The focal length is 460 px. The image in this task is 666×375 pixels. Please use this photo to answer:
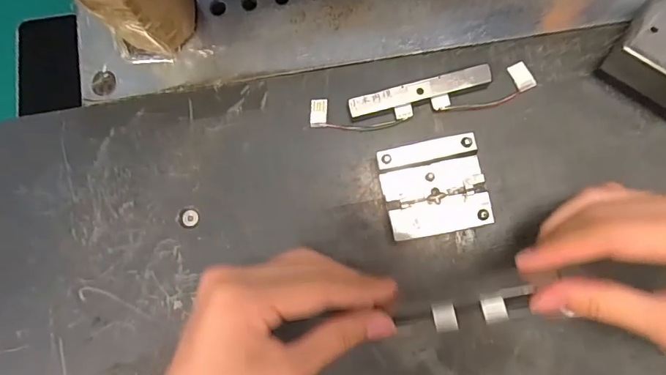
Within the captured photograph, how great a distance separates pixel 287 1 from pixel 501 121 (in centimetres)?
18.0

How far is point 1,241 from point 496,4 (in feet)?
1.32

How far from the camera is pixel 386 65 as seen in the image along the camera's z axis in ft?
1.08

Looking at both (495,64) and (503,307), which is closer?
(503,307)

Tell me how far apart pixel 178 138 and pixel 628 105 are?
0.32 metres

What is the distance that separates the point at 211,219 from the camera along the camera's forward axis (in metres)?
0.33

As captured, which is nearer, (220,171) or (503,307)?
(503,307)

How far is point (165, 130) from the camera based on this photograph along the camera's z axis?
13.44 inches

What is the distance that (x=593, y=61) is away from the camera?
315 mm

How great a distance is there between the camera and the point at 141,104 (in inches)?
13.56

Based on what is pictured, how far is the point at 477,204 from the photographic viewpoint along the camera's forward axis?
289 mm

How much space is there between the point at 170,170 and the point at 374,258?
0.533 feet

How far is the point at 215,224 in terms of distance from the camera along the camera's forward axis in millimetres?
332

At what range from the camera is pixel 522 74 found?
31.8cm

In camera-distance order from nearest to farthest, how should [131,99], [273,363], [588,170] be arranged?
[273,363], [588,170], [131,99]

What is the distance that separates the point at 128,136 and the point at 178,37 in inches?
3.26

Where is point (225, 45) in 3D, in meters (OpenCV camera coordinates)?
(-0.081, -0.107, 0.345)

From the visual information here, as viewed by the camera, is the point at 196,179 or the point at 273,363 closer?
the point at 273,363

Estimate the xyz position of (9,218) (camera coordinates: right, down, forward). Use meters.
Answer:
(-0.242, 0.023, 0.343)

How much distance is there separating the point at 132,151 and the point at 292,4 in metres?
0.16

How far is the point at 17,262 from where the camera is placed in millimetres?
340

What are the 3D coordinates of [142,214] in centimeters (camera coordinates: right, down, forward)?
(-14.0, 2.0, 33.7)

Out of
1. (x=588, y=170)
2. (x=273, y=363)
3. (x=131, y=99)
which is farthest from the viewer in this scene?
(x=131, y=99)
